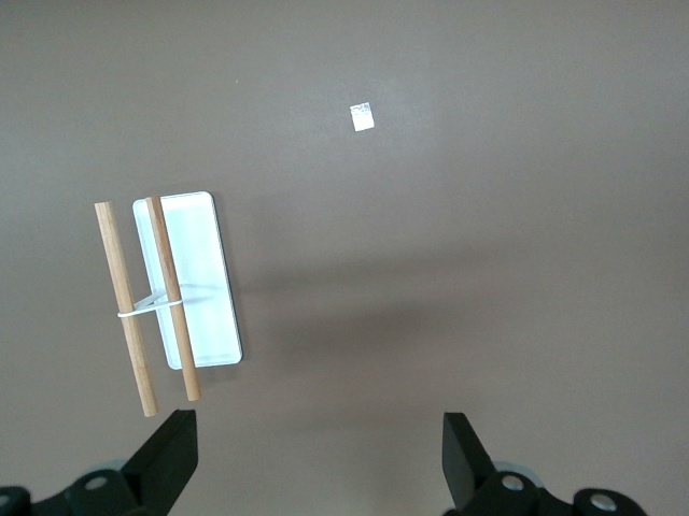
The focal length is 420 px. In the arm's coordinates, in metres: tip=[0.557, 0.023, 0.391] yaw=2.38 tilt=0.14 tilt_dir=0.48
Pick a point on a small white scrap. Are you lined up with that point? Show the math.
Small white scrap: at (362, 117)
Going straight down, the gripper lands at: (354, 241)
Gap right in the picture ≈ 0.012 m
Gap up in the picture ≈ 0.158 m
Picture right, in the arm's axes = (cos(yaw), sin(yaw)) = (cos(2.38), sin(2.38)) = (-0.724, 0.690)
Picture up, in the arm's axes = (-sin(yaw), cos(yaw)) = (-0.690, -0.724)
Move = gap right × picture right + gap up × picture up = 0.012 × (-0.724, 0.690) + 0.158 × (-0.690, -0.724) = (-0.118, -0.106) m
New position = tip + move = (0.557, 0.023) + (-0.118, -0.106) = (0.439, -0.083) m
Distance to move = √((-0.118)² + (-0.106)²) = 0.159 m
Lined up (within 0.02 m)? 0.159 ≥ 0.02, so no
